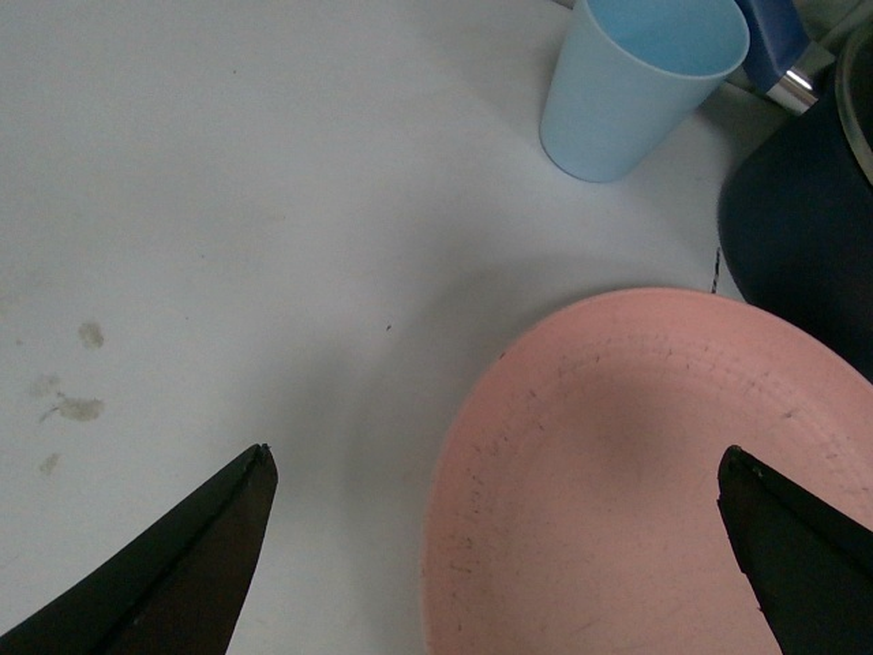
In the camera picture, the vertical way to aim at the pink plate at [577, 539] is down.
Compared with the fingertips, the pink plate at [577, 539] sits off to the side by 1.9 inches right.
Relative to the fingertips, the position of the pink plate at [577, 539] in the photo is lower.
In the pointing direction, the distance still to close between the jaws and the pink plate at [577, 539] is 2.7 inches.
